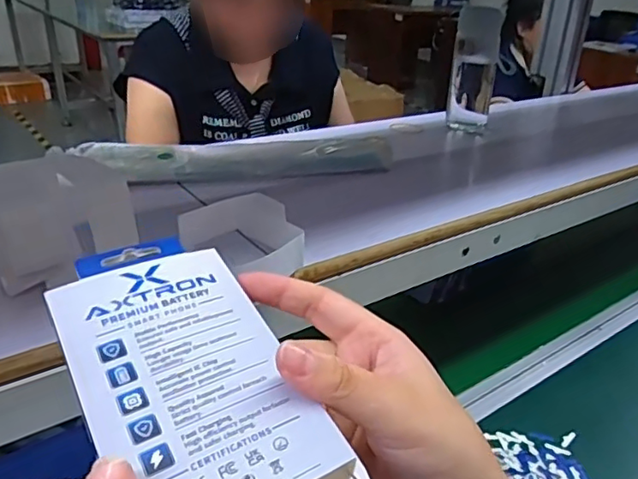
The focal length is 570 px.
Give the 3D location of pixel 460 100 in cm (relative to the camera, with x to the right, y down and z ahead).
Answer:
(19.1, -18.7, 75.6)

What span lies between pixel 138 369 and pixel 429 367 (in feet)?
0.42

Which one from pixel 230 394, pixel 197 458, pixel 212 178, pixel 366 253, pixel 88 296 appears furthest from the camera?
pixel 212 178

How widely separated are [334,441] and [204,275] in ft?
0.35

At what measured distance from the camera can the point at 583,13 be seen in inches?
38.59

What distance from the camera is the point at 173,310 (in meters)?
0.26

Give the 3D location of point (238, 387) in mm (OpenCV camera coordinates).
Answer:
(-31, 59, 233)

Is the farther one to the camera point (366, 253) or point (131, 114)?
point (131, 114)

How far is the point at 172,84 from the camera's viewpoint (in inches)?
42.10

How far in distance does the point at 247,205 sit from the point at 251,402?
270mm

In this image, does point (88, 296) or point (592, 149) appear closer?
point (88, 296)

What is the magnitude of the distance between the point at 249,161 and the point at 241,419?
408mm

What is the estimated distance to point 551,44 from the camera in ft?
3.41

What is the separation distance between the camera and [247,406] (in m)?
0.23

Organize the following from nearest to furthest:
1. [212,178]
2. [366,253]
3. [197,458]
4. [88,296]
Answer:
[197,458] → [88,296] → [366,253] → [212,178]

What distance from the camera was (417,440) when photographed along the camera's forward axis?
230 mm

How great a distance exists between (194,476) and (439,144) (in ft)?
2.14

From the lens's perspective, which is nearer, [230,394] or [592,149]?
[230,394]

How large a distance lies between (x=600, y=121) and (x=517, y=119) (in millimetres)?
154

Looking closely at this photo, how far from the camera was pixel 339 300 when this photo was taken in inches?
11.01

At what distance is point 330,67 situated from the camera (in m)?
1.21

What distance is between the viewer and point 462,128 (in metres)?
0.78

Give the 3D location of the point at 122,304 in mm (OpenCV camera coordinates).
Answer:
(-85, 29, 261)
